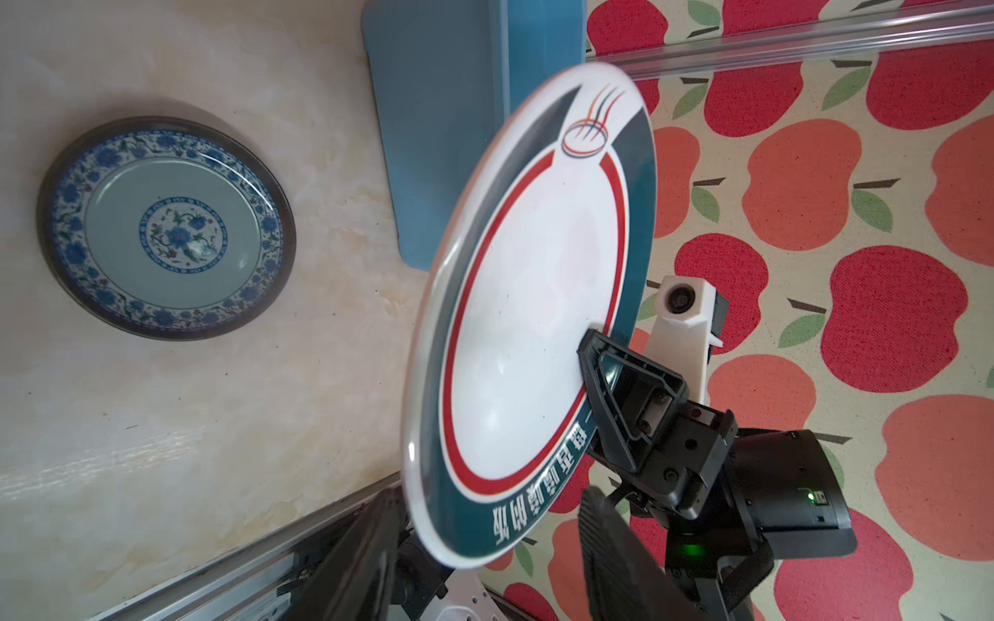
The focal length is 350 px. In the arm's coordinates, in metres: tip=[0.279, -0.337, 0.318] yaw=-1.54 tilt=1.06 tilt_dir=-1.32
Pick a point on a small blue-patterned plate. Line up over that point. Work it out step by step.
Small blue-patterned plate: pixel (167, 234)
Where the gripper would land: (436, 481)
Error right in the image: about 0.047 m (measured in the arm's xy plane; from this camera angle, the point appears left of the landing spot)
Error up in the image: about 0.052 m
Image right, in the arm's axes = (cos(yaw), sin(yaw)) = (cos(-1.54), sin(-1.54)) = (0.031, -1.000)
Image up, in the arm's axes = (-sin(yaw), cos(yaw)) = (1.000, 0.031)
Move = error right * image right + error up * image up = 0.047 * (0.031, -1.000) + 0.052 * (1.000, 0.031) = (0.053, -0.045) m
Goal = tip + move = (0.279, -0.337) + (0.053, -0.045) = (0.332, -0.382) m
Length of the move = sqrt(0.053^2 + (-0.045)^2) = 0.070 m
Already lined up (within 0.02 m)? 0.070 >= 0.02, so no
